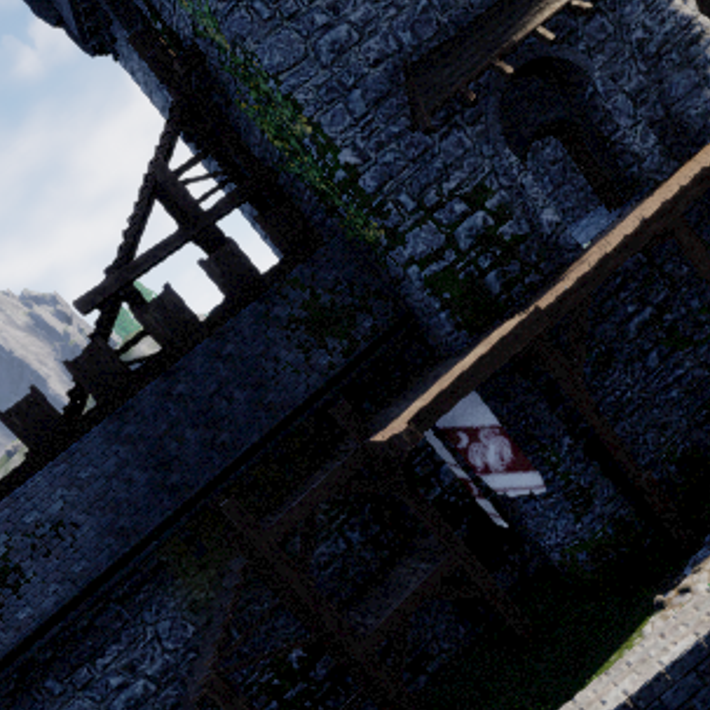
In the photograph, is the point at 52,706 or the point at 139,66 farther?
the point at 139,66

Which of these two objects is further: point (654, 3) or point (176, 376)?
point (654, 3)

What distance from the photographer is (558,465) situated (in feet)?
54.0

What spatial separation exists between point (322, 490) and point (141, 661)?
643 centimetres

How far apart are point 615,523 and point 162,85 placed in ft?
58.1

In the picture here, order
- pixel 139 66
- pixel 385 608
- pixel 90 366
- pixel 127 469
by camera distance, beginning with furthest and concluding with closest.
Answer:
1. pixel 139 66
2. pixel 90 366
3. pixel 127 469
4. pixel 385 608

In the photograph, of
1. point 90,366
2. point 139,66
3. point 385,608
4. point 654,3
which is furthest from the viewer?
point 139,66

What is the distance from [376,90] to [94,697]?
15201mm

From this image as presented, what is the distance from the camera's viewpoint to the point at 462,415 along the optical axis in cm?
1478

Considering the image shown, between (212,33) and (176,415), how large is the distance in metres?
8.53

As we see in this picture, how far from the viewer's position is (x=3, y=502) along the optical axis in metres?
16.4

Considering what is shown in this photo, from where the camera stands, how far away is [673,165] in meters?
19.2

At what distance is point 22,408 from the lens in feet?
58.6

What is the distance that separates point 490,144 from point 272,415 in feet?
26.8

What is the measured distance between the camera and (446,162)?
18.2 meters

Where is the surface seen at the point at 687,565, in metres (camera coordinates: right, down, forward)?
(6.74, 4.31, 14.34)

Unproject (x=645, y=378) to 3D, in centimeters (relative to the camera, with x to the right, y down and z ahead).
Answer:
(694, 68, 1776)

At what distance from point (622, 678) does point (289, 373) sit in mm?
13607

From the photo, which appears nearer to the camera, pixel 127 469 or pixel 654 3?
pixel 127 469

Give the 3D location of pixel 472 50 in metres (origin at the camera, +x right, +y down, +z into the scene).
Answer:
(2.68, -6.57, 18.28)

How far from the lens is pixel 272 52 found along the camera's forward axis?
1775cm

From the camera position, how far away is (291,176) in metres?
20.5

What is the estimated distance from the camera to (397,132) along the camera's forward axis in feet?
59.3
